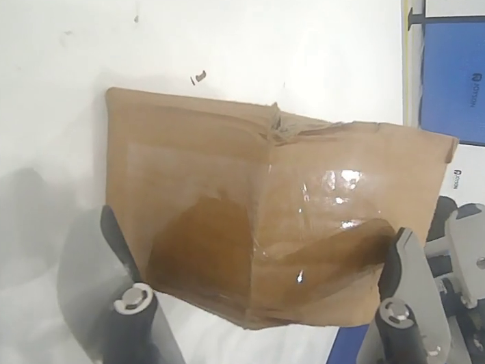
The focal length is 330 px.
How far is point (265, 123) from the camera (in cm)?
10.1
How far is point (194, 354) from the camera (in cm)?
22.7
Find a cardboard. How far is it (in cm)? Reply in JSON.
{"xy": [265, 216], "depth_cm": 10.3}
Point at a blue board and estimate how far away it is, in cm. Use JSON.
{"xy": [478, 68], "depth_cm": 290.5}
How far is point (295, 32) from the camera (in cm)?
24.4
